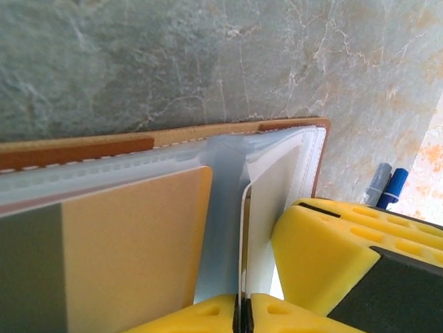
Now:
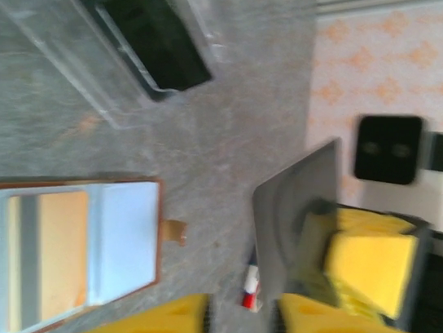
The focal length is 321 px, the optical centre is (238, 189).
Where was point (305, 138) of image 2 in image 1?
out of view
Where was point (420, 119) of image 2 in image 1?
moved
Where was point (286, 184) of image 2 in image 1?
moved
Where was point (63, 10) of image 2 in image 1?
out of view
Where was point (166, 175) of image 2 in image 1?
[333, 109]
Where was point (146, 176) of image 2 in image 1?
[308, 111]
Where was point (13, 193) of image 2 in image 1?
out of view
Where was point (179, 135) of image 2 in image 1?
[372, 17]
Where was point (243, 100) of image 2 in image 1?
out of view
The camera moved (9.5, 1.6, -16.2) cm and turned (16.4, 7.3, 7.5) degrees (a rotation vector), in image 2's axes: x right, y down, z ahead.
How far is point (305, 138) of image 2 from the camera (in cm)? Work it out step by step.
In image 1: out of view, so can't triangulate
Depth ≈ 72.7 cm
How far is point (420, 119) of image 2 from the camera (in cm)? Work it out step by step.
In image 1: it moved, so can't triangulate
Depth ≈ 18.0 cm
